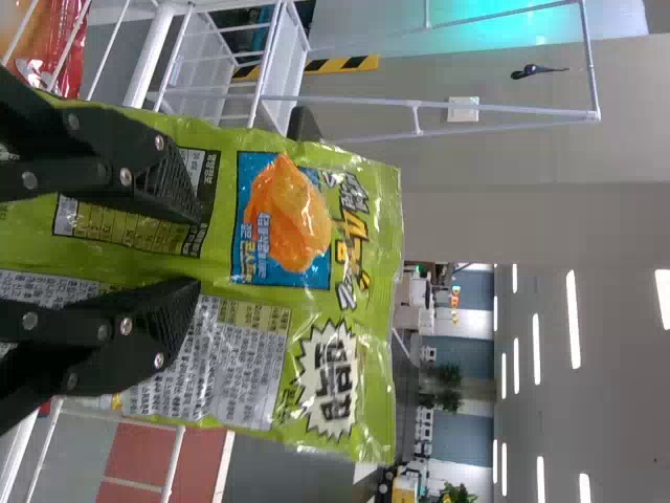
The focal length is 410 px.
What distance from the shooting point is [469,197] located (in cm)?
156.8

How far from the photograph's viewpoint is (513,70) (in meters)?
1.592

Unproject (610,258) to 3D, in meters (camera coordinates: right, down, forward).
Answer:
(1.240, 0.042, 1.871)

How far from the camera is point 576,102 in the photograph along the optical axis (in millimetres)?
1450

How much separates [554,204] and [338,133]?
86.9 centimetres

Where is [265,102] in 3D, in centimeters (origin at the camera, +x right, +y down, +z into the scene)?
(-27.1, -53.7, 150.2)

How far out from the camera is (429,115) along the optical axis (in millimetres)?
1577

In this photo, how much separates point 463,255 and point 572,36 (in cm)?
101.4

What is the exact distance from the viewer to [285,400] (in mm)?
166

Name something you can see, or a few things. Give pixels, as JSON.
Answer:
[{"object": "green bag", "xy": [377, 210]}]

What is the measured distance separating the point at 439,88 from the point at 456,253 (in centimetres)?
78.3

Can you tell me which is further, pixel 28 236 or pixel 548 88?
pixel 548 88

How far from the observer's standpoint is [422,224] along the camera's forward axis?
1.816 m

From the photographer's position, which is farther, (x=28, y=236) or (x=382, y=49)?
(x=382, y=49)

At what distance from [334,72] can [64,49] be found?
1.789 m

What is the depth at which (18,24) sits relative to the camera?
233 millimetres

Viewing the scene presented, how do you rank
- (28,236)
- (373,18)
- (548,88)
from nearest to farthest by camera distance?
(28,236)
(548,88)
(373,18)

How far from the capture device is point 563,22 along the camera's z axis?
161.2 centimetres
